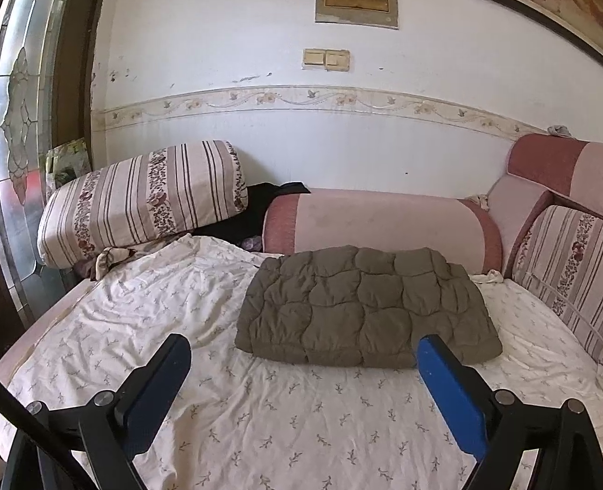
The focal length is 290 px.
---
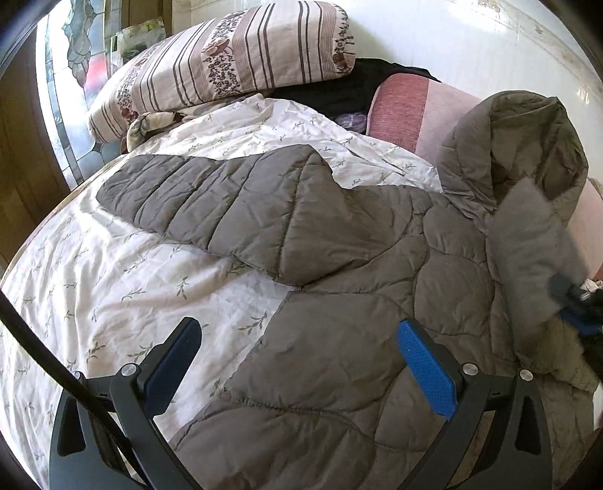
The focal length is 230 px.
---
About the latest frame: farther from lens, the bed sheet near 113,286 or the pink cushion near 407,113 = The pink cushion.
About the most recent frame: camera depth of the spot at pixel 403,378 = 132 millimeters.
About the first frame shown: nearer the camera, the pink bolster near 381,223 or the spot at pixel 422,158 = The pink bolster near 381,223.
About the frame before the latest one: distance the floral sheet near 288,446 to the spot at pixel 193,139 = 1112 millimeters.
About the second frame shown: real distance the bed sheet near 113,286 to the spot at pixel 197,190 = 155 millimeters.
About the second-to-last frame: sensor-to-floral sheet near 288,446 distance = 330 millimeters.
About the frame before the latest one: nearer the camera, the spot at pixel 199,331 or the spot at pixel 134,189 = The spot at pixel 199,331.
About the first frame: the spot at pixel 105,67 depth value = 930 millimeters.
